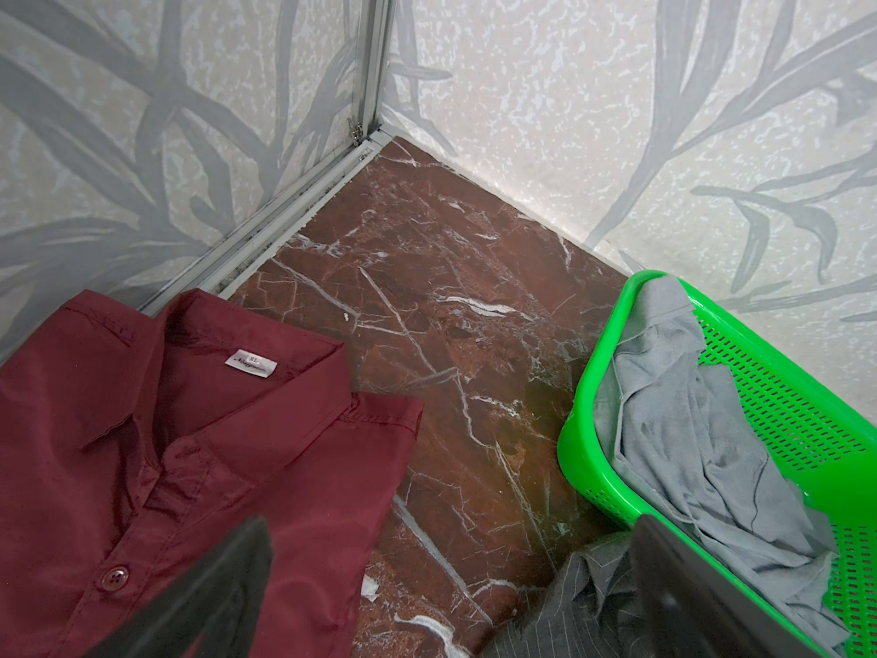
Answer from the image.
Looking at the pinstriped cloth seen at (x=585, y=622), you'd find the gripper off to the left in this shot.
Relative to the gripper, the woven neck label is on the left.
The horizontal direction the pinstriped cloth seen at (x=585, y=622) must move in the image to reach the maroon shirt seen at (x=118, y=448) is left.
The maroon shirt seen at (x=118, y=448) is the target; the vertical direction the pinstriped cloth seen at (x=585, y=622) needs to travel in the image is up.
